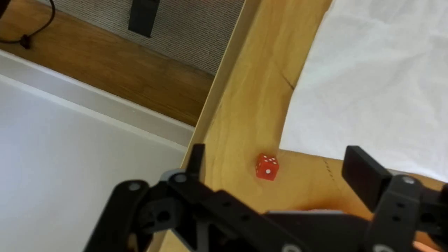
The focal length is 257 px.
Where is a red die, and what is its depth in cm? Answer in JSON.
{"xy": [267, 167], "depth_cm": 21.0}
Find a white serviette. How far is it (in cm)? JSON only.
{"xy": [367, 91], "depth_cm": 19.7}
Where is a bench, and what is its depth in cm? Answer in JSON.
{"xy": [250, 108], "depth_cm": 20.6}
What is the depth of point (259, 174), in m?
0.212
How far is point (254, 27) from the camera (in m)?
0.186
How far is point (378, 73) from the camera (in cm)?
19.2
